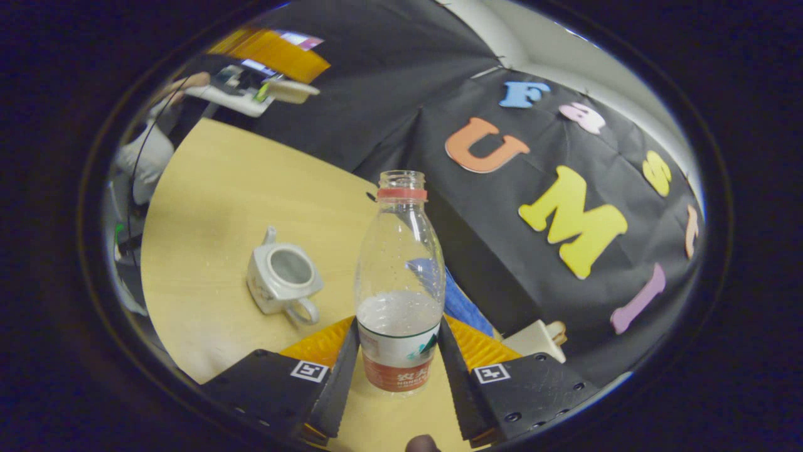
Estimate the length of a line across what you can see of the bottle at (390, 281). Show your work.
True size ~ 5.2 cm
Opposite edges: (355, 280), (444, 283)
Size in the image = sqrt((444 - 355)**2 + (283 - 280)**2) = 89 px
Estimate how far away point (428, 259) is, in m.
0.110
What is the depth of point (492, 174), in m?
0.647
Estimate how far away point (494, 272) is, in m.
0.569
